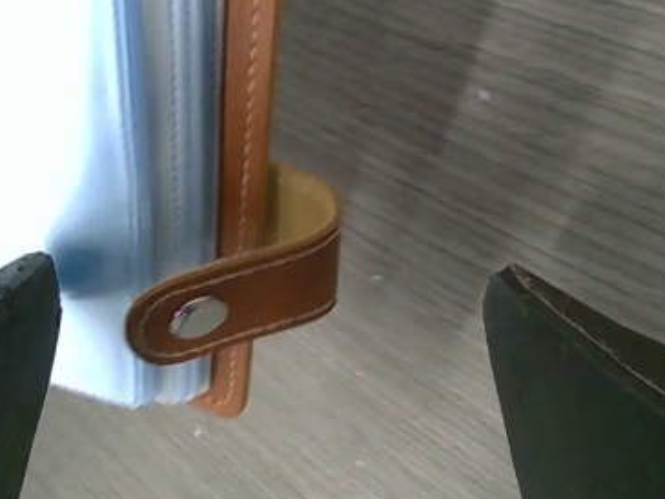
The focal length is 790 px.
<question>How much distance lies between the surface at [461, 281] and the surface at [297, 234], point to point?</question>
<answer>~5.7 cm</answer>
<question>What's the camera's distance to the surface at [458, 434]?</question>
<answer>~19.2 cm</answer>
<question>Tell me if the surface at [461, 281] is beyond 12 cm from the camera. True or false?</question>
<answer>True</answer>
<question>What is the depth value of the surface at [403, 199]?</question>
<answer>~19.4 cm</answer>
